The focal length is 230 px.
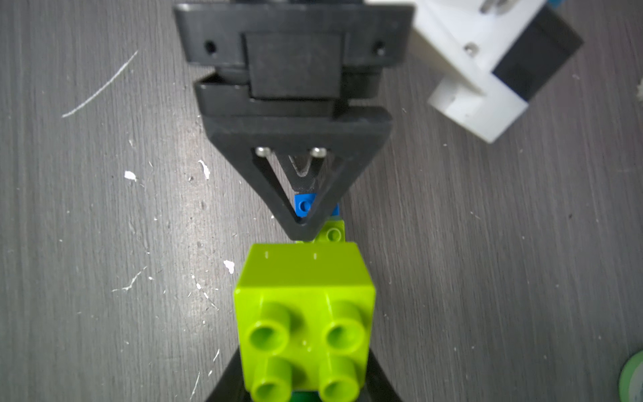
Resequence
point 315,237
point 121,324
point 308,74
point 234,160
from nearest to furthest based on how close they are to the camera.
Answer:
point 308,74
point 234,160
point 315,237
point 121,324

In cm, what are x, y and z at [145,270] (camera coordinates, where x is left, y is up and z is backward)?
(13.2, -5.1, -18.0)

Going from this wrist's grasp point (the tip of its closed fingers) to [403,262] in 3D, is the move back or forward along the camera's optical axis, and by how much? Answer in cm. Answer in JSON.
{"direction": "forward", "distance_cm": 8.4}

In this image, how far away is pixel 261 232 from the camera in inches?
7.14

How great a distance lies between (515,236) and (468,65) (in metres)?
0.157

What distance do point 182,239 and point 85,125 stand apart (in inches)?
4.74

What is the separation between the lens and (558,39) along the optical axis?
3.38 inches

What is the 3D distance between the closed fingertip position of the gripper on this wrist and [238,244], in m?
0.106

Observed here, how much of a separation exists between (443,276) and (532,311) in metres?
0.074

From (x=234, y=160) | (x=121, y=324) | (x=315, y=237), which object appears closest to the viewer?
(x=234, y=160)

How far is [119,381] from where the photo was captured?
175 millimetres

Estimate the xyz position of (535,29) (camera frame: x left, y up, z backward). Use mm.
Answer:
(-84, 61, -85)

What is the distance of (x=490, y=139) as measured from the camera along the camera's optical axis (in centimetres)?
10.6

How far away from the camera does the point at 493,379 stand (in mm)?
174

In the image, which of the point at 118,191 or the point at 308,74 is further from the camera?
the point at 118,191

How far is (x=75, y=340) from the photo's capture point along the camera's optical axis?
0.581ft

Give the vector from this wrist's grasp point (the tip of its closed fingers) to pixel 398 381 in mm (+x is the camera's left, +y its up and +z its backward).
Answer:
(-67, -79, -79)

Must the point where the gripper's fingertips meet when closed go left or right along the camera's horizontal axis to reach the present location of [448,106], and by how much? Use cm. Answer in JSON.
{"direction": "right", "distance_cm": 6.1}

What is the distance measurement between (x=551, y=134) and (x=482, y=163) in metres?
0.062

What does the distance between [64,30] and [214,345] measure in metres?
0.276

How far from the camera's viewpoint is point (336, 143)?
0.268 ft

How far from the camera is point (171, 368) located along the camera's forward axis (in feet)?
0.577

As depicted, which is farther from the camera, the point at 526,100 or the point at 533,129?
the point at 533,129

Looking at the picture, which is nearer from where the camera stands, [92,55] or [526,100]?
[526,100]

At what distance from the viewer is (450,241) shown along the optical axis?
0.180 meters

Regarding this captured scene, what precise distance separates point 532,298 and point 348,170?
0.200m

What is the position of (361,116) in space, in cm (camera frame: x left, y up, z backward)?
(-1.7, 2.8, -7.8)
